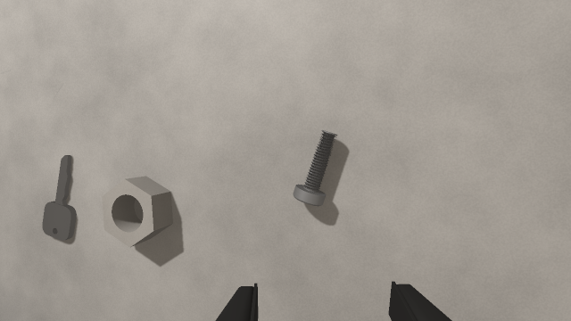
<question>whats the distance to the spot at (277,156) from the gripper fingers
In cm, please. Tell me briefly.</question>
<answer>Around 8.0cm to the spot at (277,156).</answer>
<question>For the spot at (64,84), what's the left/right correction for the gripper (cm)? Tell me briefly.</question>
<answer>14.7cm left, approximately.</answer>
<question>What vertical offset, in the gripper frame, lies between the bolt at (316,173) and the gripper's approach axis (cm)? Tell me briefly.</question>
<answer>Looks like 2.5cm up.</answer>
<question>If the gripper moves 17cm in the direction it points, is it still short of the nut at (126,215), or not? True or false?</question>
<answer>False.</answer>
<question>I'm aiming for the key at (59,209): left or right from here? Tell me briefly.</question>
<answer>The key at (59,209)? left.</answer>
